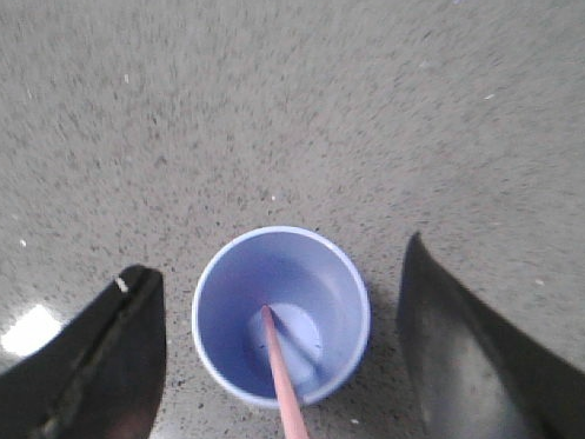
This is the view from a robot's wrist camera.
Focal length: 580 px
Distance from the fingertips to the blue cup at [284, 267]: 19 cm.
